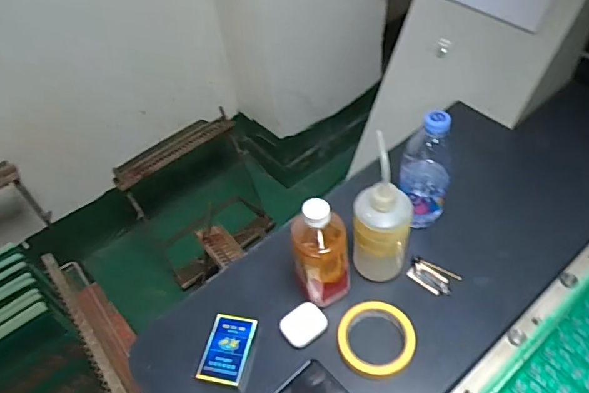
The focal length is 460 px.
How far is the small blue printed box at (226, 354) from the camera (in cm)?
61.4
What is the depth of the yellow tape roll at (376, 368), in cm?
60.4
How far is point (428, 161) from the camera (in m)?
0.633
